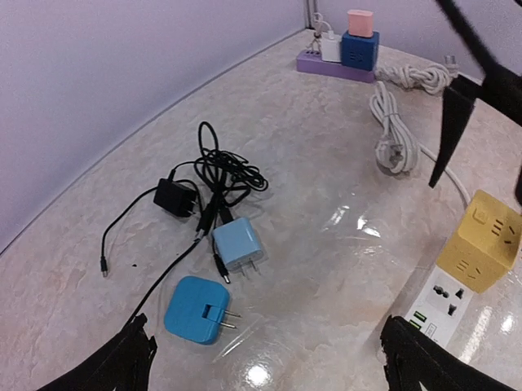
Select the object farther from the gripper's fingertips: the black adapter at column 174, row 198 or the white power strip.
black adapter

With the wrist camera held in place, toward which side should the yellow cube adapter at column 485, row 241 be moved to centre it horizontally in the image?
left

in this photo, which way does the white power strip have to slide to end up at the pale blue plug at column 236, row 243: right or left?
left

Which side is the bright blue plug at column 196, row 309 on compared to the white power strip in the image, right or left?
left

From the camera's point of view, does the black adapter at column 174, row 198 need to move closer or farther to get to the yellow cube adapter at column 485, row 241?
closer

In image coordinates, must the yellow cube adapter at column 485, row 241 move up or down to reach the bright blue plug at column 196, row 309?
down

